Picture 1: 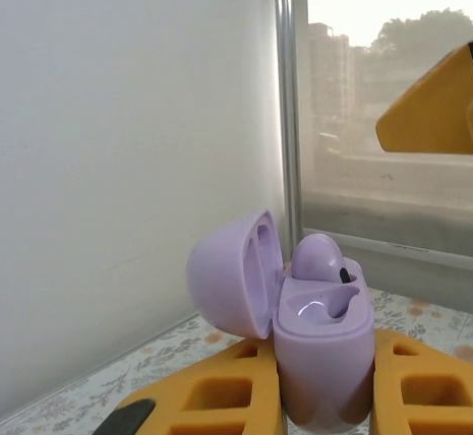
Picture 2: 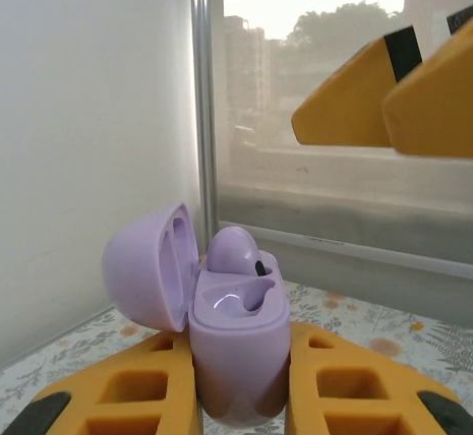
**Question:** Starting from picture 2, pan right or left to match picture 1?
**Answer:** left

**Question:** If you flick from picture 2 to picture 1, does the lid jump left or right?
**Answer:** right

